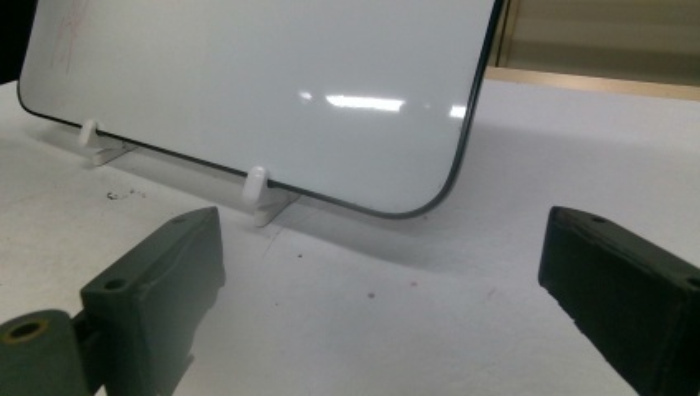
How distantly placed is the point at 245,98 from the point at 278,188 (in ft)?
0.190

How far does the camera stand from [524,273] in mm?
178

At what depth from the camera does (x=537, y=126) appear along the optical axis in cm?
29.2

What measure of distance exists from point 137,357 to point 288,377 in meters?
0.097

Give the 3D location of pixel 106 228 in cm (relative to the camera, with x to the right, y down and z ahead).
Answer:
(-15.3, 2.0, 22.4)

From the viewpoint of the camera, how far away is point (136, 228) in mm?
222

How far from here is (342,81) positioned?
0.190 metres

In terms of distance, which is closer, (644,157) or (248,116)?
(248,116)

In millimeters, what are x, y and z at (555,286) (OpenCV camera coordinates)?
(53, 23, 91)

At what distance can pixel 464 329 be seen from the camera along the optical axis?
0.157m

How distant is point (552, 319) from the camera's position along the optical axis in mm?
158

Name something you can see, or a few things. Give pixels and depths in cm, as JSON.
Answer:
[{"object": "board", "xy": [273, 84], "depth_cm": 20.7}]

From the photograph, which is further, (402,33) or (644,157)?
(644,157)

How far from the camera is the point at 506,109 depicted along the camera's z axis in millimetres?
317

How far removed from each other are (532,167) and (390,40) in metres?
0.137

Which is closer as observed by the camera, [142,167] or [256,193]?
[256,193]

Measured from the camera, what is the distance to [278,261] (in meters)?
0.193

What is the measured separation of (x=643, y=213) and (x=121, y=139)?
0.345 meters
